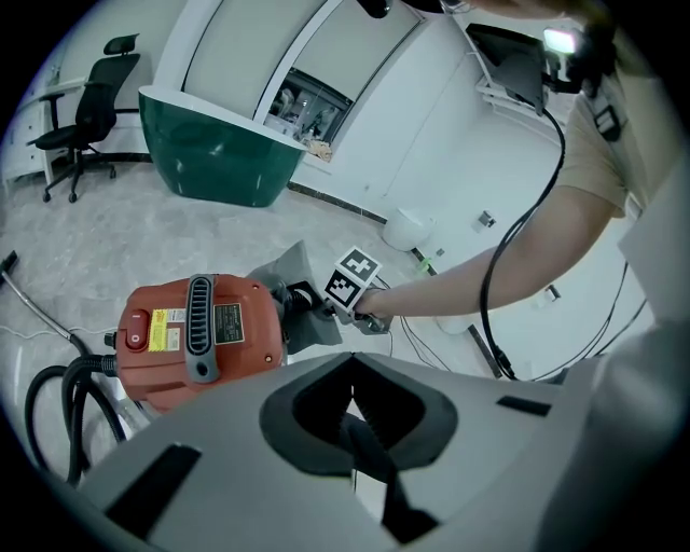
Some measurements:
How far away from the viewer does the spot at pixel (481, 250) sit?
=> From the viewpoint of this photo, the spot at pixel (481, 250) is 1.648 meters away.
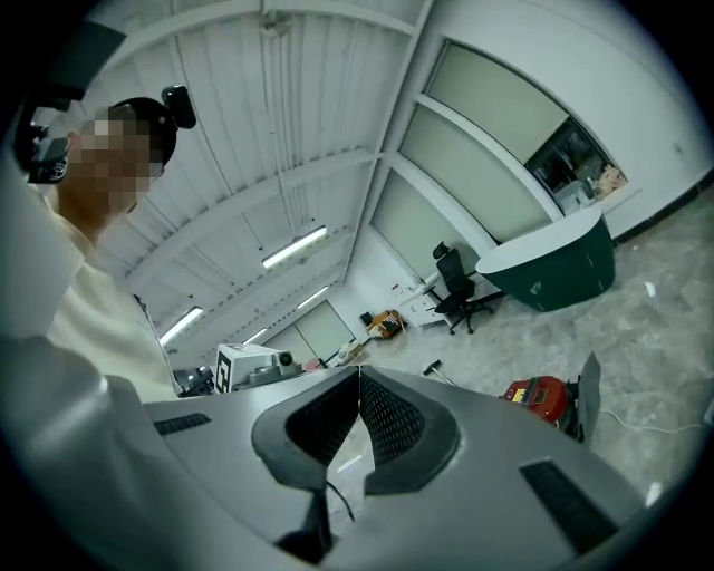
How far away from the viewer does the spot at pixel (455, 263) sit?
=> From the viewpoint of this photo, the spot at pixel (455, 263) is 2.188 meters away.
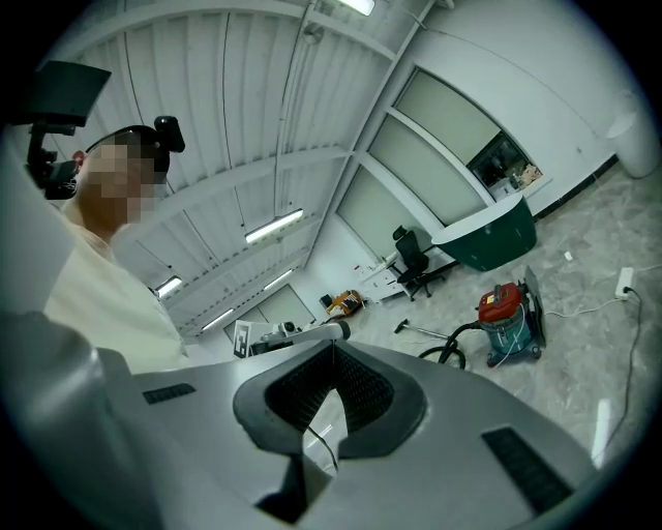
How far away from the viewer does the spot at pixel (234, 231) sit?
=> From the viewpoint of this photo, the spot at pixel (234, 231) is 2.447 meters away.
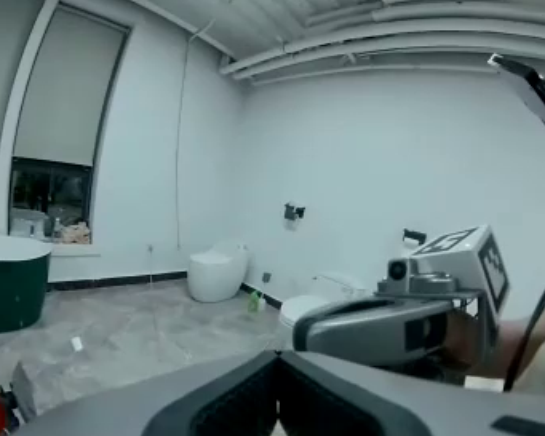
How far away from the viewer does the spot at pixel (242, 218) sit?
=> From the viewpoint of this photo, the spot at pixel (242, 218) is 2.764 meters away.
